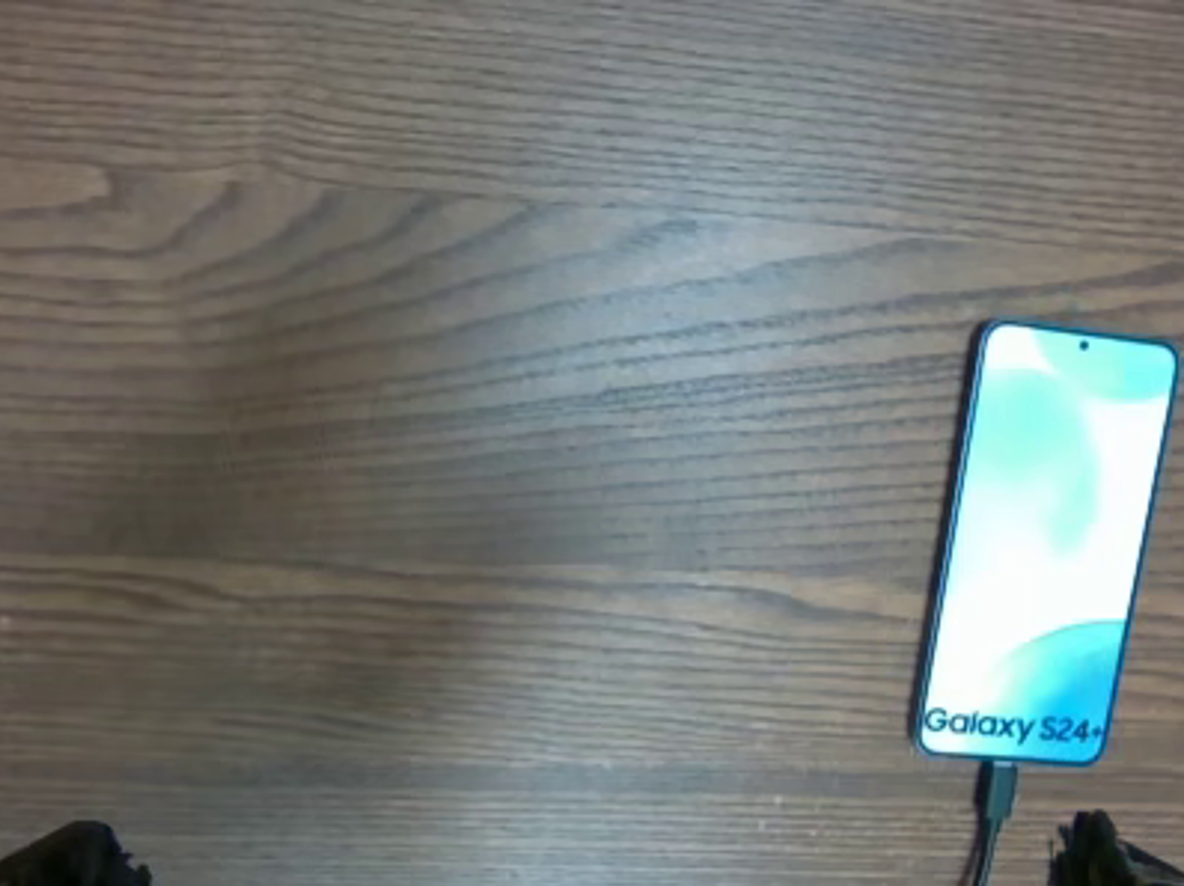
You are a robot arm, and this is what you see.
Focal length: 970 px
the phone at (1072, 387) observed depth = 33.7 centimeters.
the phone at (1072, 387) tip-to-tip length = 15.5 centimeters.
